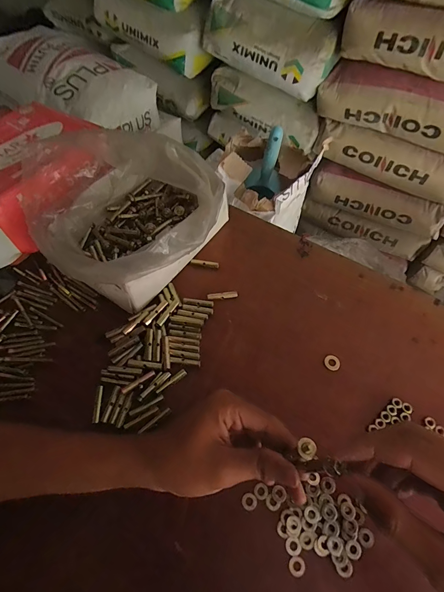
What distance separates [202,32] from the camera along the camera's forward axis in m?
0.846

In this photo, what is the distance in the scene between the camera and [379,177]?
33.74 inches

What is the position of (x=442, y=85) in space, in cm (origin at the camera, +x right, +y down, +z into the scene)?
(47.1, -44.9, 66.3)

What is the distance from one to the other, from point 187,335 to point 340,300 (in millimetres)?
194

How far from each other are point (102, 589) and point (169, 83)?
3.844 feet

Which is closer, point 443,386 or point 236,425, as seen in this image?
point 236,425

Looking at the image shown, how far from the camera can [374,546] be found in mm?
267

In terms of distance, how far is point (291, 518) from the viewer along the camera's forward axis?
27.4 cm

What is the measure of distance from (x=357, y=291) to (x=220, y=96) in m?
0.796

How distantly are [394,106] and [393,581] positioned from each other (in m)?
0.861

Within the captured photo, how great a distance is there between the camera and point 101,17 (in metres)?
0.943

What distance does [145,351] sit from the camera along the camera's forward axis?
33.6 centimetres

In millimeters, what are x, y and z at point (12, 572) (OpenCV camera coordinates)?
(-176, 232, 260)

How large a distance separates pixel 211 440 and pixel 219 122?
1039 mm

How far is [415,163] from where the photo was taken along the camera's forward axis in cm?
79.6

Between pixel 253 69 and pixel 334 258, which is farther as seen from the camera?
pixel 253 69

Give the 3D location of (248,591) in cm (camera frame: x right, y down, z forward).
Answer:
(2.3, 24.9, 26.1)

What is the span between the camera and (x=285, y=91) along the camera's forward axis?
814 mm

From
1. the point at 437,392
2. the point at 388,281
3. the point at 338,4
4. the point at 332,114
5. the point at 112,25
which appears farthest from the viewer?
the point at 112,25

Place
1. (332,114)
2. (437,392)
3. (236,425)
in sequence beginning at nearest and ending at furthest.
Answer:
1. (236,425)
2. (437,392)
3. (332,114)

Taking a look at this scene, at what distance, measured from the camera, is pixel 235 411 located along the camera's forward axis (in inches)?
9.74

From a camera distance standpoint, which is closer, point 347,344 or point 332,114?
point 347,344

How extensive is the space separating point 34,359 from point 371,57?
0.882 m
